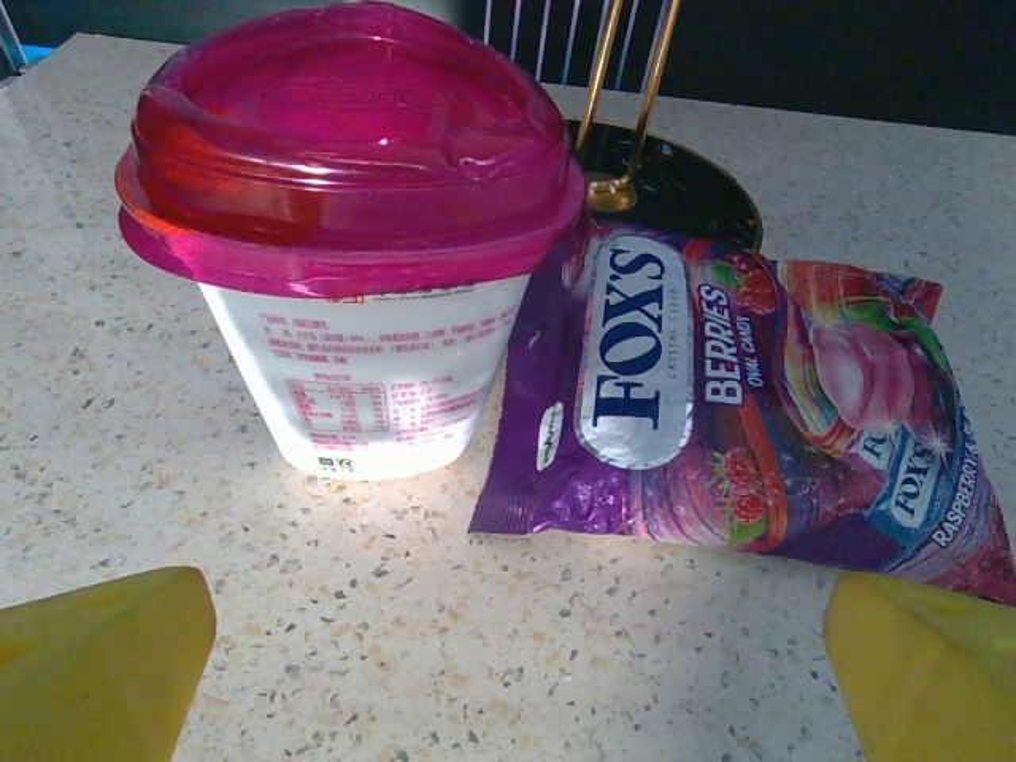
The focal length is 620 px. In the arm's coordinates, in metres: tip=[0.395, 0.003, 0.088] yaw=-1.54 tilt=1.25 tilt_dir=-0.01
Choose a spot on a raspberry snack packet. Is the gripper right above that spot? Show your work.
Raspberry snack packet: pixel (715, 396)
Where the gripper would land: (475, 746)
Gap right in the image ≈ 0.064 m
Gap up in the image ≈ 0.087 m
Image right, in the arm's axes = (cos(yaw), sin(yaw)) = (cos(-1.54), sin(-1.54)) = (0.031, -1.000)
Image up, in the arm's axes = (-sin(yaw), cos(yaw)) = (1.000, 0.031)
Move = gap right · image right + gap up · image up = 0.064 · (0.031, -1.000) + 0.087 · (1.000, 0.031) = (0.089, -0.061) m
Goal = tip + move = (0.395, 0.003) + (0.089, -0.061) = (0.484, -0.058) m
Distance to move = √(0.089² + (-0.061)²) = 0.108 m
Lined up (within 0.02 m)? 0.108 ≥ 0.02, so no
